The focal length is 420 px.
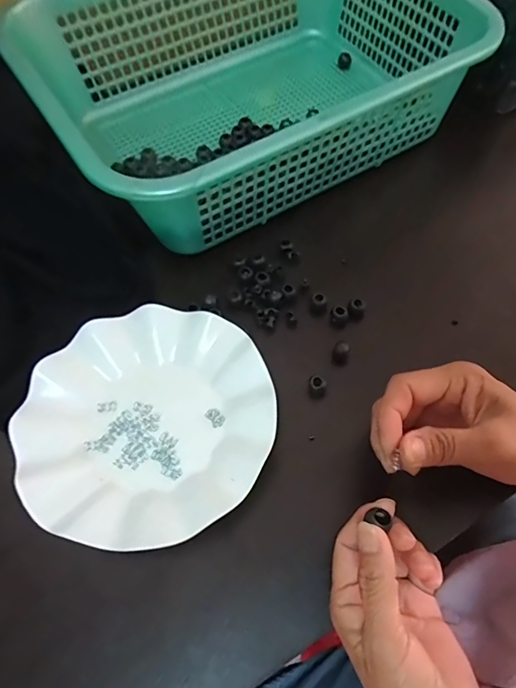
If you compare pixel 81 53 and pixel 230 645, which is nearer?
pixel 230 645

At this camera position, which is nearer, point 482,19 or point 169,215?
point 169,215

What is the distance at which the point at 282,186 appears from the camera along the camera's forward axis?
15.67 inches

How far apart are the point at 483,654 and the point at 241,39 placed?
26.41 inches

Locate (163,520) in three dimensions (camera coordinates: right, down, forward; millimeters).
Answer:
(-64, 124, 283)

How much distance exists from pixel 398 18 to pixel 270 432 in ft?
1.515

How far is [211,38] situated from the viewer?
1.778ft

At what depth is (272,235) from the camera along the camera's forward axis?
43.0 centimetres

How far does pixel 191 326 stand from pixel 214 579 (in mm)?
194

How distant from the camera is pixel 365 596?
0.646 ft

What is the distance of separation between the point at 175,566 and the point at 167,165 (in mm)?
377

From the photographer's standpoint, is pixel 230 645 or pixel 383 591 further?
pixel 230 645

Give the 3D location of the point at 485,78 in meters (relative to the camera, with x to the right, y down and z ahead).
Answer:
(0.246, -0.276, 0.476)

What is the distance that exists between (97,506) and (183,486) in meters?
0.059

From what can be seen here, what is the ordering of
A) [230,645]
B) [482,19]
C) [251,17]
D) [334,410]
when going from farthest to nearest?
[251,17], [482,19], [334,410], [230,645]

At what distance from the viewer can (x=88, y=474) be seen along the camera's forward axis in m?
0.311

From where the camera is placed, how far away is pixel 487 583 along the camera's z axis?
32.2 cm

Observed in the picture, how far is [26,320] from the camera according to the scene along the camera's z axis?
0.347 metres

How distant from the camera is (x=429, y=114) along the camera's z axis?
1.438 ft

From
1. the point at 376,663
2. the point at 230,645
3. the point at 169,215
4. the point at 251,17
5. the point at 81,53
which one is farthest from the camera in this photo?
the point at 251,17

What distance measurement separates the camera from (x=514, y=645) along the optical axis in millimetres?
251

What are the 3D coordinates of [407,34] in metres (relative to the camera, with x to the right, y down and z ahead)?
(0.161, -0.314, 0.481)

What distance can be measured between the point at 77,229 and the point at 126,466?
0.667ft
